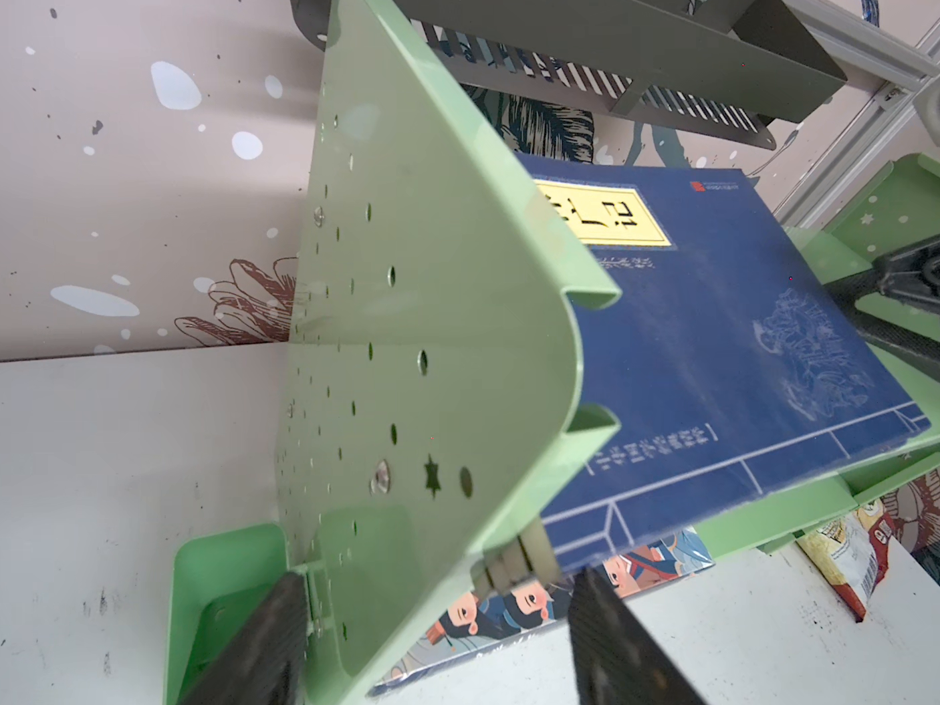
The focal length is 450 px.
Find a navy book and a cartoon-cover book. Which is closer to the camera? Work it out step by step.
Navy book: at (749, 393), depth ≈ 15.9 cm
Cartoon-cover book: at (477, 627), depth ≈ 22.9 cm
Comparison: 15.9 < 22.9
Answer: navy book
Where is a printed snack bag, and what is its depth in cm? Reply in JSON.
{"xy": [847, 546], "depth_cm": 50.9}
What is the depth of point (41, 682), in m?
0.28
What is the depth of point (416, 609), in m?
0.12
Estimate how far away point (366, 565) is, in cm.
15.7
